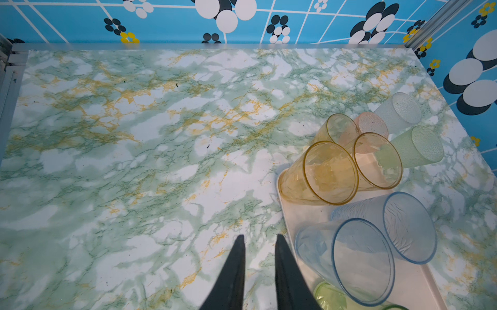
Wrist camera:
In its own frame, the gripper should go toward the frosted tumbler at pixel (409, 247) by 21.9 centimeters right and 15.2 centimeters down.
Relative to my fingers, the tall amber tumbler at pixel (382, 158) is on my right.
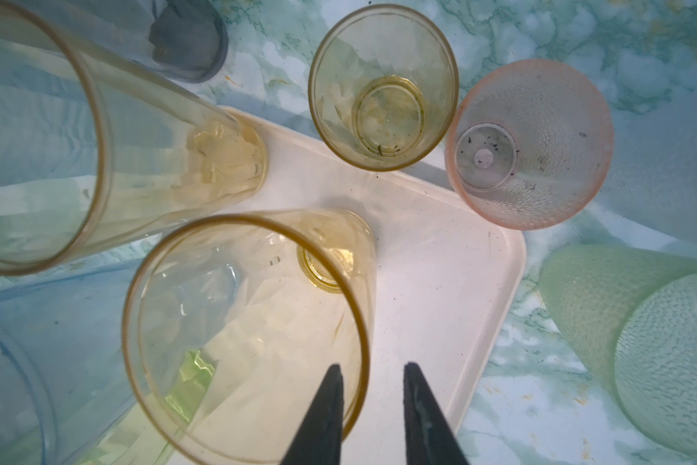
In its own frame, the gripper should go toward the pale blue tumbler at pixel (29, 386) by 11.9 centimeters left and 1.0 centimeters down.
